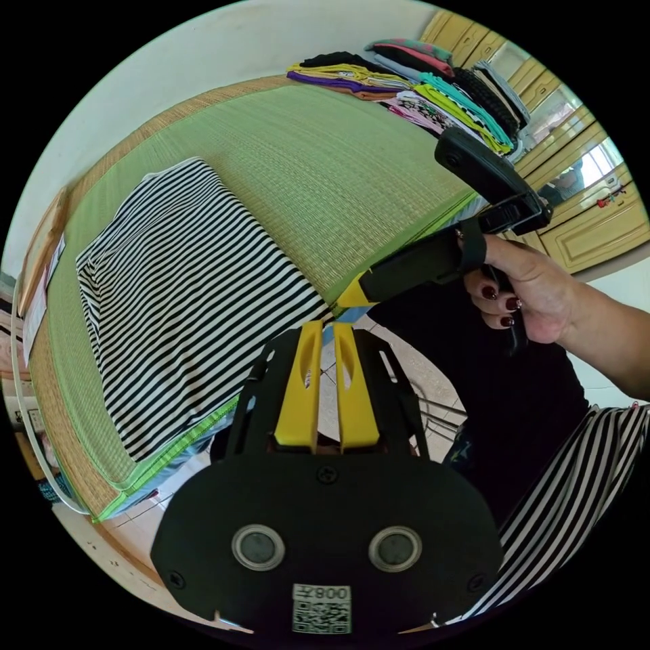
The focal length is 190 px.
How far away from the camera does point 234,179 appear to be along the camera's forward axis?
0.962 feet

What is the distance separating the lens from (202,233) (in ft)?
0.829

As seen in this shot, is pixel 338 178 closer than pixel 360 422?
No

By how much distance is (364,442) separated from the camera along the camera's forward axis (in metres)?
0.062

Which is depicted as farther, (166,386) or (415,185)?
(415,185)

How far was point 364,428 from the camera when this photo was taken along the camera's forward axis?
6.5 centimetres

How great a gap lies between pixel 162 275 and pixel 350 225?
1.081ft

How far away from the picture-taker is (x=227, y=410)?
0.222m

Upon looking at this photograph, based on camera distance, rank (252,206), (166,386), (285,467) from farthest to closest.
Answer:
(252,206) → (166,386) → (285,467)

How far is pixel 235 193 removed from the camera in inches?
11.35

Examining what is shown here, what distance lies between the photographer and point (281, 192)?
298mm

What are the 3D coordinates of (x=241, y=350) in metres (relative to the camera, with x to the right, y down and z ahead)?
(-0.112, 0.024, 0.234)

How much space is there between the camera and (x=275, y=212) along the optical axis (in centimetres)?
29.0

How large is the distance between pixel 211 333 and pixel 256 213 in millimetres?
219

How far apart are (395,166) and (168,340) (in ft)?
1.972

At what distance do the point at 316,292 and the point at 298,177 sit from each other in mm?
269

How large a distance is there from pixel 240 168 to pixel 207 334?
0.364 meters

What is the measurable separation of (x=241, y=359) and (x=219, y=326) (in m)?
0.056

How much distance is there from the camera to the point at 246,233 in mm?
258

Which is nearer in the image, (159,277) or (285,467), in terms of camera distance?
(285,467)

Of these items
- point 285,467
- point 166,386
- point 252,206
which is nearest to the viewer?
point 285,467

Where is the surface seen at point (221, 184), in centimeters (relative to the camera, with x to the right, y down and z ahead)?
(-20.5, -28.4, 26.9)

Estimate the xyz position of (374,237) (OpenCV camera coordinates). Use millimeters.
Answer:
(84, -165, 305)
